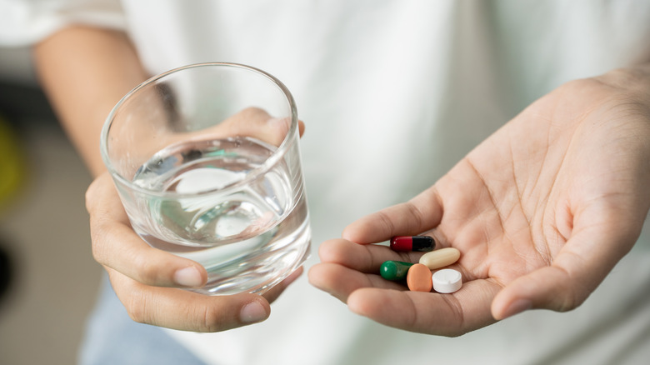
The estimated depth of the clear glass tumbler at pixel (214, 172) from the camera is 15.5 in.
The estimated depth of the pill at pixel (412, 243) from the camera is 15.1 in.
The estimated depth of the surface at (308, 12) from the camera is 17.8 in.
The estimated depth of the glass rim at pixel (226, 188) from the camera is 12.6 in.
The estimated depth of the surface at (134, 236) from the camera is 13.9 in.
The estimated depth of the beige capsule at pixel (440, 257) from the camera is 14.8 in.
